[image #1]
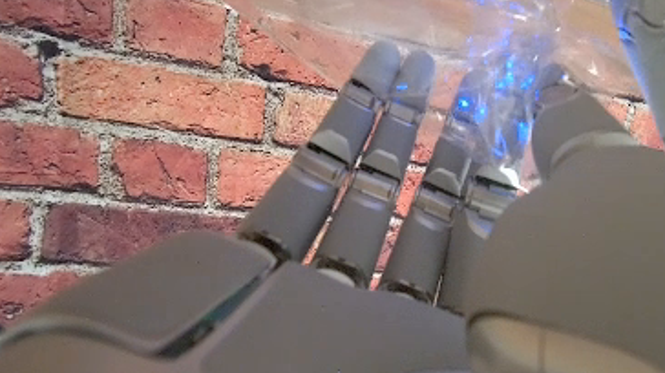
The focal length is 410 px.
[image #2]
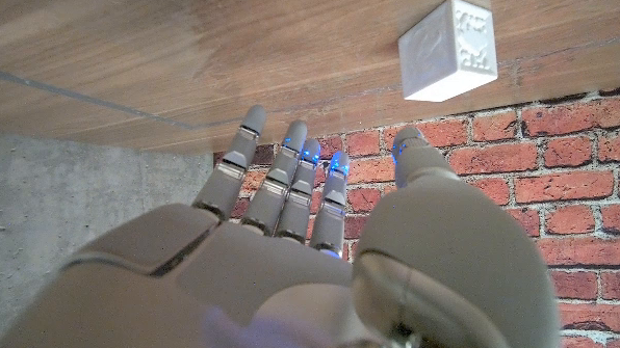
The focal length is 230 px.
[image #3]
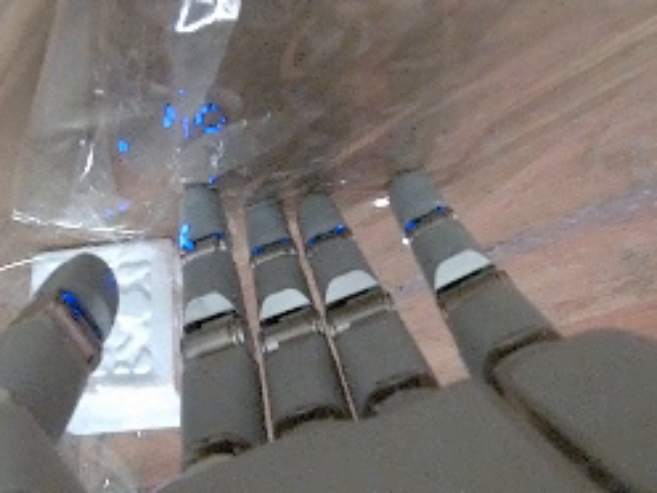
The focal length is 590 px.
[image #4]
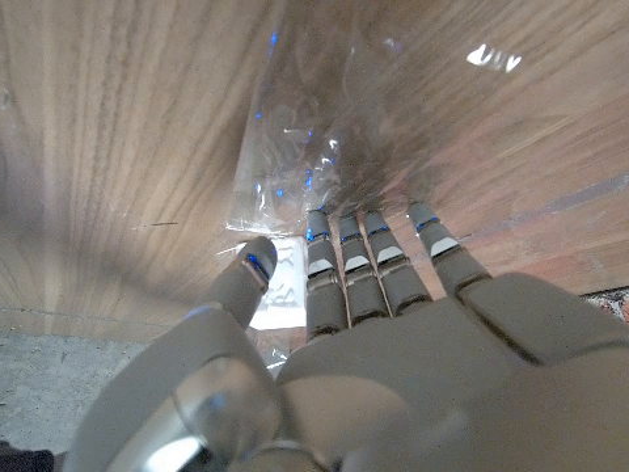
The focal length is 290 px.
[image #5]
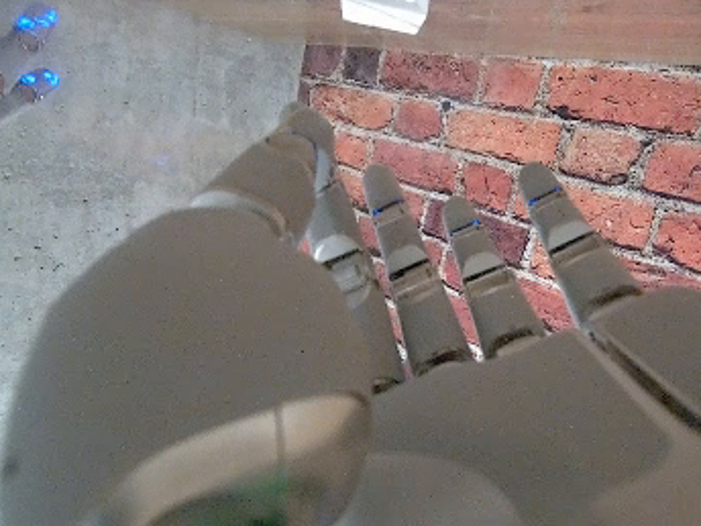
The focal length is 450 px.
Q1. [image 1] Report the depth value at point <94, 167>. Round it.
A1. About 48 centimeters

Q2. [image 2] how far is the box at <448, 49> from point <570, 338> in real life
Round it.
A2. About 71 centimeters

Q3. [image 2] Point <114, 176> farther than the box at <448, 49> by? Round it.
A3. About 32 centimeters

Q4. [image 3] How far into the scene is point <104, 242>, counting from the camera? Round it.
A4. About 15 centimeters

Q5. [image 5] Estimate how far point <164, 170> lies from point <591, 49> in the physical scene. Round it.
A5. About 72 centimeters

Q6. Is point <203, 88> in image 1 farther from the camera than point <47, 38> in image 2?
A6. Yes

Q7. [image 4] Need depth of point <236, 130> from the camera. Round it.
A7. About 11 centimeters

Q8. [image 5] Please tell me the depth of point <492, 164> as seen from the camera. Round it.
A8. About 66 centimeters

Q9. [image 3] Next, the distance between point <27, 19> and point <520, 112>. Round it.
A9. About 10 centimeters

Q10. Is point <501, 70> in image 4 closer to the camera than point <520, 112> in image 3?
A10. Yes

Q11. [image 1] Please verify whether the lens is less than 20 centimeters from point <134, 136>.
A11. No

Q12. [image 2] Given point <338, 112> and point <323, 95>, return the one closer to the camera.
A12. Point <323, 95>

